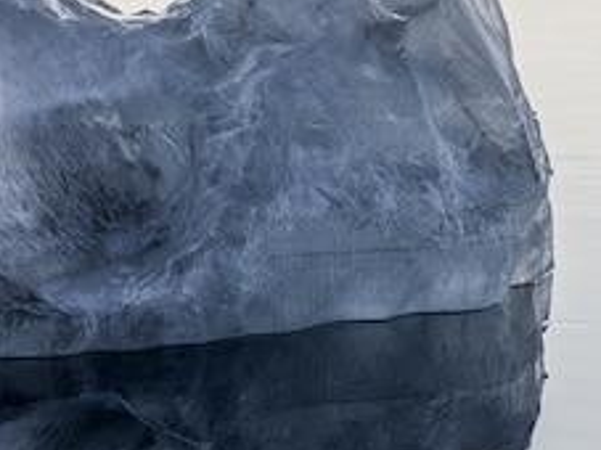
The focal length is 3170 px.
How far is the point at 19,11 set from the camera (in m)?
6.54

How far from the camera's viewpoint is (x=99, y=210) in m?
6.49

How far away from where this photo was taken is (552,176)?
24.2 ft

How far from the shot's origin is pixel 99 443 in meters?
5.77

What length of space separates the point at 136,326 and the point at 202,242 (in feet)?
0.73

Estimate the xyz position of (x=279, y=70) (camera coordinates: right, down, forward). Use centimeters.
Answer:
(-4, -33, 666)

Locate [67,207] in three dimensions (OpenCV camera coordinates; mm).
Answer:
(-474, -35, 6440)

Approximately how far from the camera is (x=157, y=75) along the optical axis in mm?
6631

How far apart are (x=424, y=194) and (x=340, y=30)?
17.0 inches

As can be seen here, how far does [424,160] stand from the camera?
21.8ft

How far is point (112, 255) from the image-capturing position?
6459 mm

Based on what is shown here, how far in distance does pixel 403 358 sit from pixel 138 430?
729 millimetres

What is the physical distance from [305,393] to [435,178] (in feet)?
2.30

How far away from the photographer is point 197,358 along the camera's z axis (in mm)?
6329

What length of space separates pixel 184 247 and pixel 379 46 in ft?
2.21

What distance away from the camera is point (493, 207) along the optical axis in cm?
666

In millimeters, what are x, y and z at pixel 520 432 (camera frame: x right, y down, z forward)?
(406, 384, 5905)
